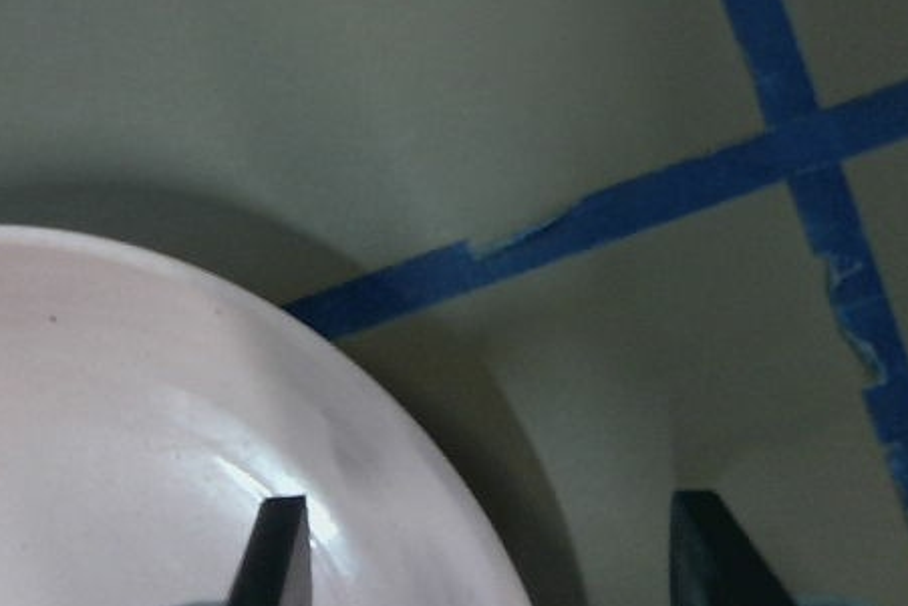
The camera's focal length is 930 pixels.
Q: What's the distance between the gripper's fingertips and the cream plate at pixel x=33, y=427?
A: ~9.4 cm
